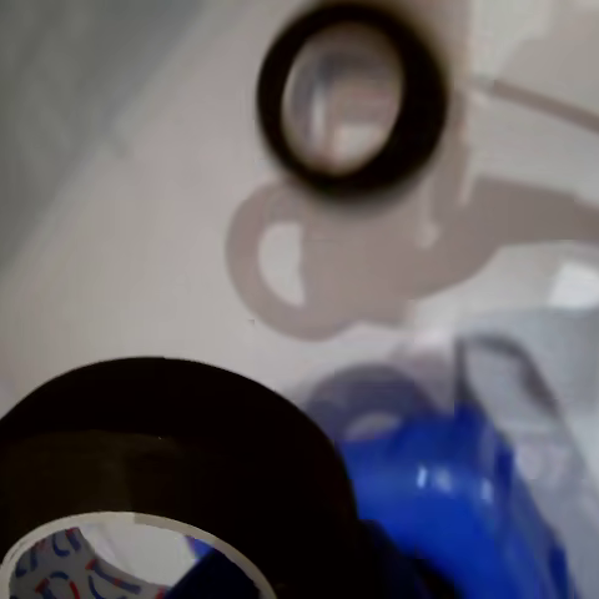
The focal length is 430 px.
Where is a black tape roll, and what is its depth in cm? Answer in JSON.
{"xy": [413, 137], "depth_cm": 16.0}
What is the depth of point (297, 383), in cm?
22.6
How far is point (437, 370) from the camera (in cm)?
18.7
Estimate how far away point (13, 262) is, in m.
0.301
